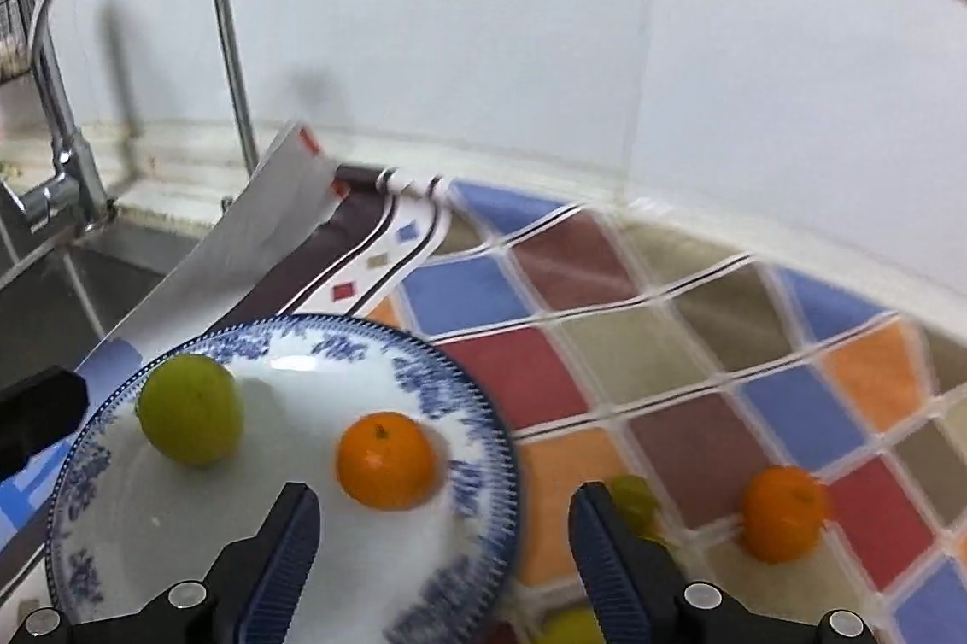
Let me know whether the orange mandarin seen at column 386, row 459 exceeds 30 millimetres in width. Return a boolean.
True
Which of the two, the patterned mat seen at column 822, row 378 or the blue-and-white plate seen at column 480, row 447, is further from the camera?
The patterned mat.
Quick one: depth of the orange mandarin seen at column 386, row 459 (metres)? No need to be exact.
0.20 metres.
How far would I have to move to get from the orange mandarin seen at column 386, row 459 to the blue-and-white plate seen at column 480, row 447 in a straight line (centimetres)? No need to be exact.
5 centimetres.
